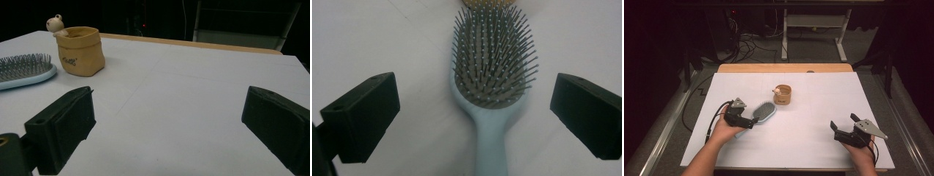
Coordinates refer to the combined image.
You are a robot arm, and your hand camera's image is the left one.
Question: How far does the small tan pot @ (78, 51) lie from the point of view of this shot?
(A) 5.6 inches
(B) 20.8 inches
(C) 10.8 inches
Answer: C

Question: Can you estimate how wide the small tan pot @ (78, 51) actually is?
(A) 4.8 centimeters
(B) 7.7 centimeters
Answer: B

